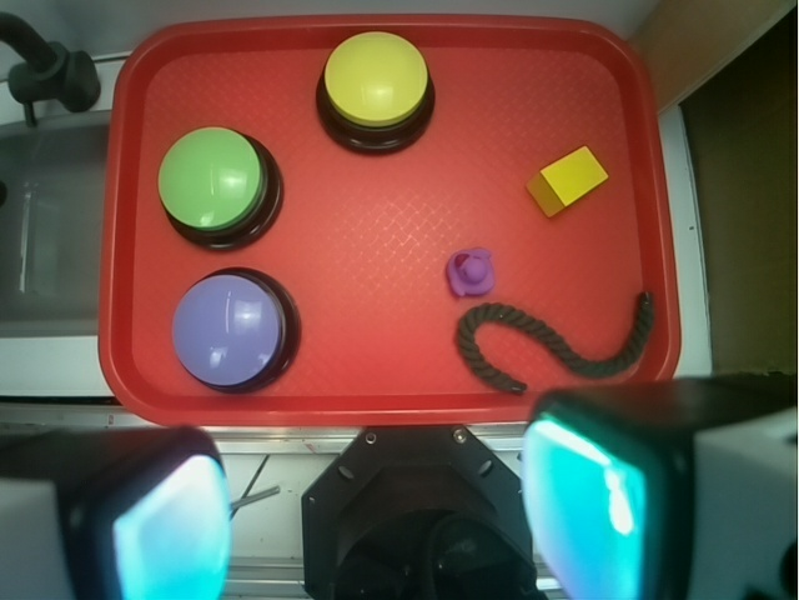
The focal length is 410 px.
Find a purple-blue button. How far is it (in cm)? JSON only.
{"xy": [231, 330], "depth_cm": 25.2}
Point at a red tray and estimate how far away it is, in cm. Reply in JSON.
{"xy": [376, 389], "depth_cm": 28.7}
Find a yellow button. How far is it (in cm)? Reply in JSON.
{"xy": [376, 78], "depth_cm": 27.6}
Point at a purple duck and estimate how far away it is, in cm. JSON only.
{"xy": [473, 270], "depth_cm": 28.0}
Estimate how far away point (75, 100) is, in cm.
30.0
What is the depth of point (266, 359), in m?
0.26
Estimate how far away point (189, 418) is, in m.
0.28
